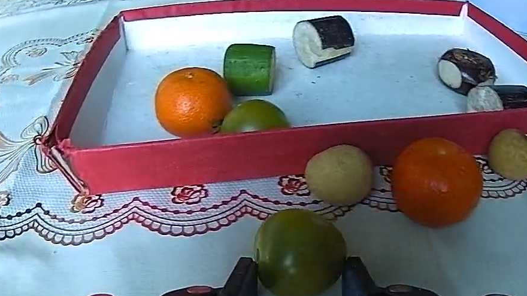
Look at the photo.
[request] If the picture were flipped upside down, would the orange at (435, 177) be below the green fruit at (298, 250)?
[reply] yes
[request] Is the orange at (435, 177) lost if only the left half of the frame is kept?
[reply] yes
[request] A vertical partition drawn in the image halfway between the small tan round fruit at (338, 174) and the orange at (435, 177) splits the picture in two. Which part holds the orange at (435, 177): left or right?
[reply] right
